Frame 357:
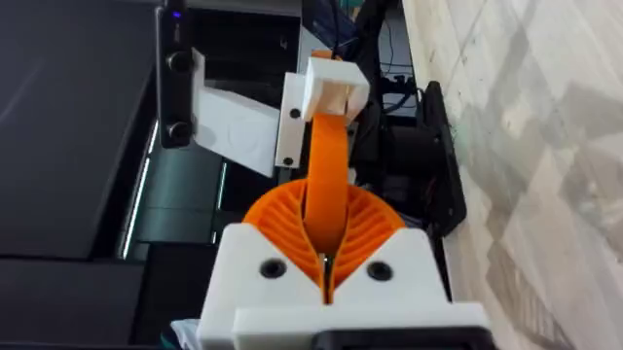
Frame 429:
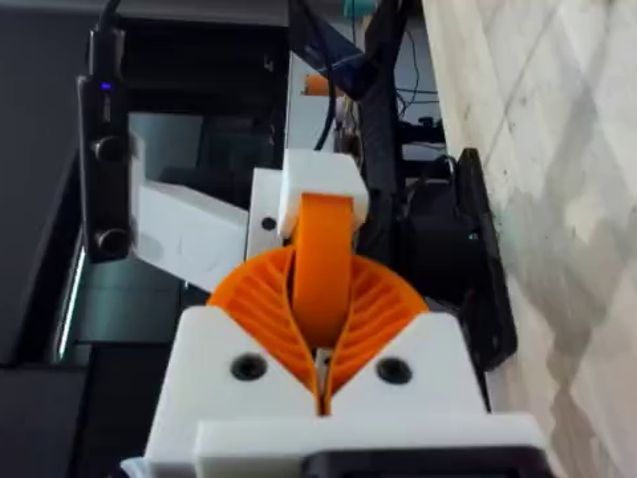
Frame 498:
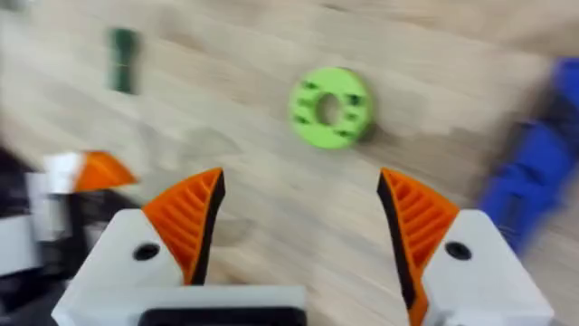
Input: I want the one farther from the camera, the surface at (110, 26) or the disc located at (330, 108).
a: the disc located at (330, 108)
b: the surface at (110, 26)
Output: b
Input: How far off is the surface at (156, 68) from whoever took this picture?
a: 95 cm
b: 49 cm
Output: b
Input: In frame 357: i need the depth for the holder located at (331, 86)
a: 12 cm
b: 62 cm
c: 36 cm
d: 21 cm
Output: d
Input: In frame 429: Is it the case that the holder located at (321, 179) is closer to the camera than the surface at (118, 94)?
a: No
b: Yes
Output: b
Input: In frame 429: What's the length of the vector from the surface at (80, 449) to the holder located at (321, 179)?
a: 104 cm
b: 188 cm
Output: b
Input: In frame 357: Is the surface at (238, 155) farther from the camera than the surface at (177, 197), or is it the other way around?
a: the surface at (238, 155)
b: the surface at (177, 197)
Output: b
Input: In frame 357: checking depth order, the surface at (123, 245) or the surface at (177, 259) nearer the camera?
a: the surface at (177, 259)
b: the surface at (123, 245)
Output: a
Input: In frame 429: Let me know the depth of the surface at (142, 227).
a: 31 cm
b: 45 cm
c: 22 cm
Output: a
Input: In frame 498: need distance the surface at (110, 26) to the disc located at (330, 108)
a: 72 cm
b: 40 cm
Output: b
